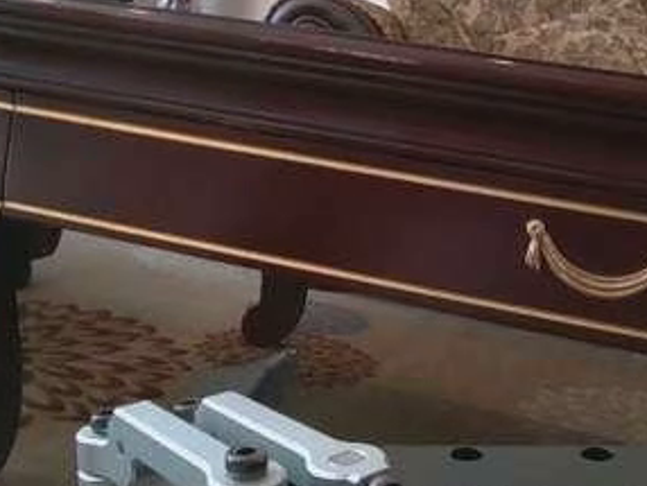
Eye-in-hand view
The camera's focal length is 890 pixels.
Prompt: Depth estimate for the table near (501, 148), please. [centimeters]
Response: 69.2 centimeters.

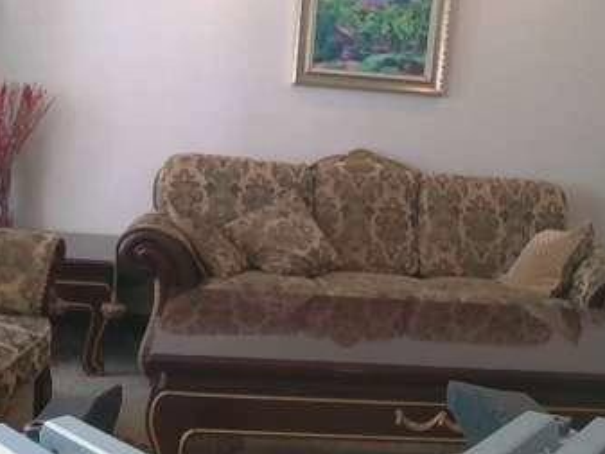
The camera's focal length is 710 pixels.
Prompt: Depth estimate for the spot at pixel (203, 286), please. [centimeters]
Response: 283.2 centimeters.

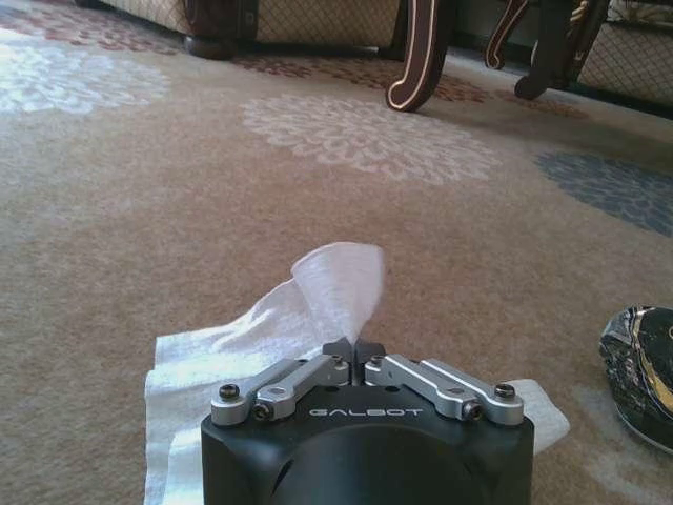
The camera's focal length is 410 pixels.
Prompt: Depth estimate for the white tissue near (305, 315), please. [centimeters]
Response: 25.7 centimeters.

